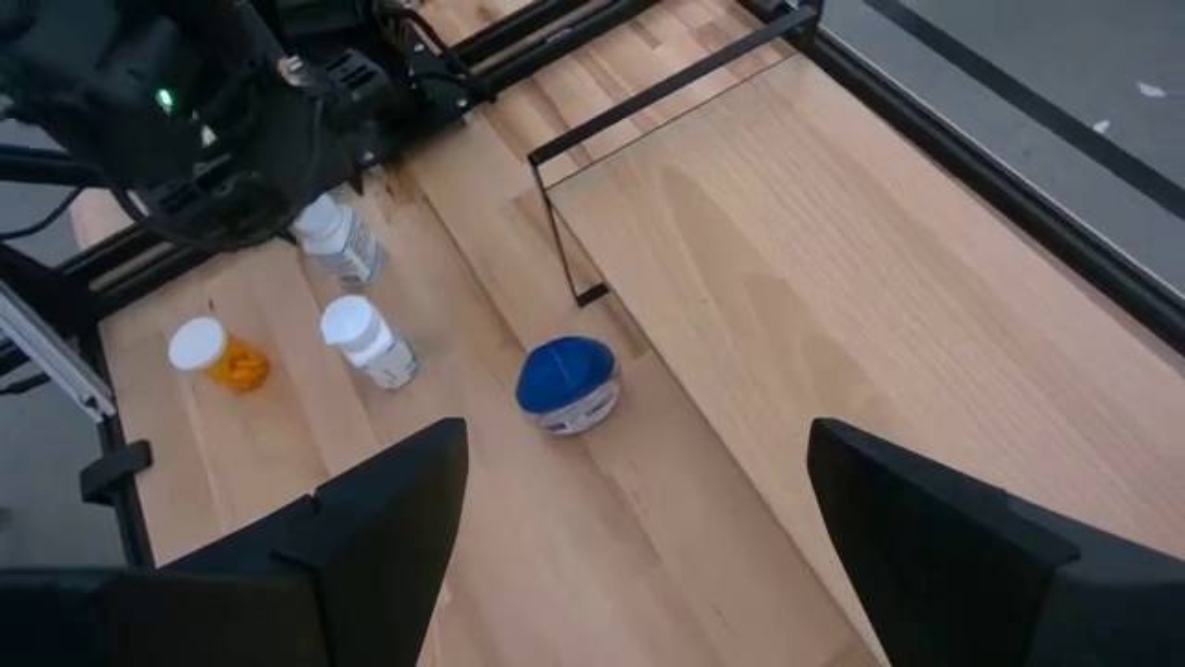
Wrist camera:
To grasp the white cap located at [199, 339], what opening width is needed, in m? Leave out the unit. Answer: 0.045
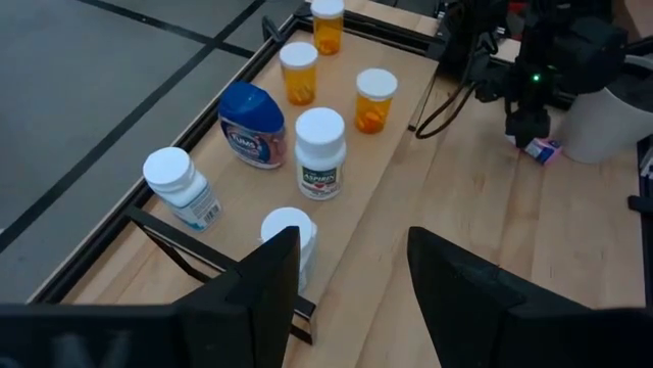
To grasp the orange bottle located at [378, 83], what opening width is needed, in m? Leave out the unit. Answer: 0.037
